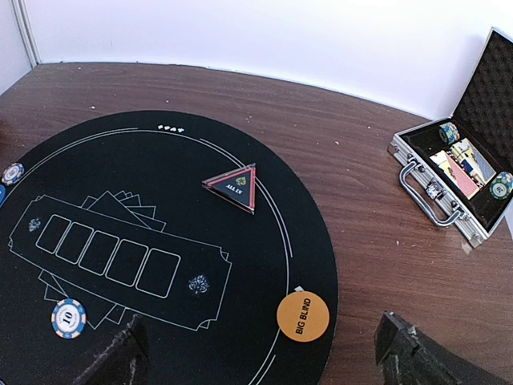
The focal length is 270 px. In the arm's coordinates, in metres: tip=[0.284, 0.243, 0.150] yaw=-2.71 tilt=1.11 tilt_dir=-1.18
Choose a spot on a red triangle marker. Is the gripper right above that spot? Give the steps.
Red triangle marker: pixel (234, 186)
Where the gripper would land: (252, 361)
Offset right in the picture ≈ -0.022 m
Offset up in the picture ≈ 0.184 m
Picture right, in the arm's axes = (cos(yaw), sin(yaw)) = (cos(-2.71), sin(-2.71)) = (-0.908, -0.418)
Picture up, in the arm's axes = (-sin(yaw), cos(yaw)) = (0.418, -0.908)
Move = offset right × picture right + offset up × picture up = -0.022 × (-0.908, -0.418) + 0.184 × (0.418, -0.908) = (0.097, -0.158) m
New position = tip + move = (0.284, 0.243) + (0.097, -0.158) = (0.381, 0.085) m
Distance to move = √(0.097² + (-0.158)²) = 0.185 m
Lined up (within 0.02 m)? 0.185 ≥ 0.02, so no
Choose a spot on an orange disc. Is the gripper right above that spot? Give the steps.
Orange disc: pixel (303, 313)
Where the gripper would land: (252, 361)
Offset right in the picture ≈ 0.046 m
Offset up in the picture ≈ 0.044 m
Picture right, in the arm's axes = (cos(yaw), sin(yaw)) = (cos(-2.71), sin(-2.71)) = (-0.908, -0.418)
Picture up, in the arm's axes = (-sin(yaw), cos(yaw)) = (0.418, -0.908)
Move = offset right × picture right + offset up × picture up = 0.046 × (-0.908, -0.418) + 0.044 × (0.418, -0.908) = (-0.023, -0.059) m
New position = tip + move = (0.284, 0.243) + (-0.023, -0.059) = (0.261, 0.184) m
Distance to move = √((-0.023)² + (-0.059)²) = 0.063 m
Lined up (within 0.02 m)? 0.063 ≥ 0.02, so no
